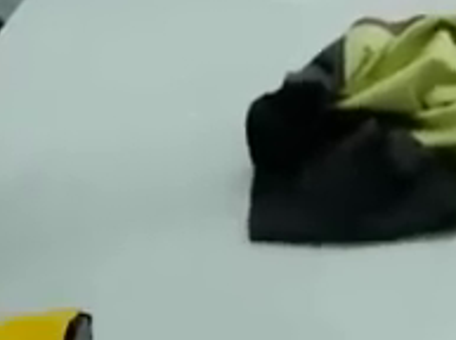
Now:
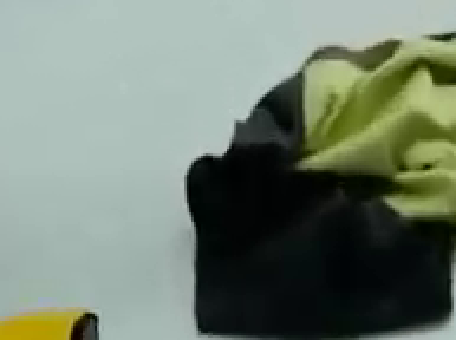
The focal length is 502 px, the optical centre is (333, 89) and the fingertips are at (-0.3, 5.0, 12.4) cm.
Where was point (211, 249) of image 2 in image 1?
[264, 177]
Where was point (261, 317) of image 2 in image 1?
[304, 227]
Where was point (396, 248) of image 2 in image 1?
[420, 173]
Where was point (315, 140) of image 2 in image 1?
[352, 84]
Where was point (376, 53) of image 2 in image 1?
[408, 23]
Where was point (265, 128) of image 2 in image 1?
[313, 73]
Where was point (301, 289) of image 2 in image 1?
[338, 204]
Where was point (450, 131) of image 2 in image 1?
out of view
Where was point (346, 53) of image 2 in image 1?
[382, 23]
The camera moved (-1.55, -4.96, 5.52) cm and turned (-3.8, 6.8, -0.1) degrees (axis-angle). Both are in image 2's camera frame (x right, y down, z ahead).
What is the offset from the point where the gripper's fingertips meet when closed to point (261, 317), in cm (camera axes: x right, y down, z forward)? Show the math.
Same point in image 1: (304, 227)
Lens distortion: too large to triangulate
Estimated depth ≈ 22.1 cm
Right of the camera ≈ -3.4 cm
Down from the camera ≈ 10.9 cm
Offset = (right, down, depth) − fingertips = (-3.4, 10.9, 22.1) − (-0.3, 5.0, 12.4) = (-3.1, 5.9, 9.7) cm
Between the fingers? no
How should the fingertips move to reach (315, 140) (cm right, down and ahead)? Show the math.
Same point in image 1: (352, 84)
Lens distortion: small
With the camera's turn undone = (352, 84) rotated by (3.8, -6.8, 0.1) degrees = (292, 51)
Parallax in y = 51 − 140 = -89 px
Pixels from centre = 51 − 89 = -38 px
Depth = (focal length × move down − pixels from centre × move ahead) ÷ parallax = (502 × (-4.96) − (-38) × 5.52) ÷ (-89) = (-2489.92 − (-209.76)) ÷ (-89) = -2280.16 ÷ (-89) = 25.6 cm
Right of the camera = (x − centre x) × depth ÷ focal length = (315 − 333) × 25.6 ÷ 502 = -0.9 cm
Down from the camera = (y − centre y) × depth ÷ focal length = (140 − 89) × 25.6 ÷ 502 = 2.6 cm
Offset = (right, down, depth) − fingertips = (-0.9, 2.6, 25.6) − (-0.3, 5.0, 12.4) = (-0.6, -2.4, 13.2) cm
Between the fingers? no
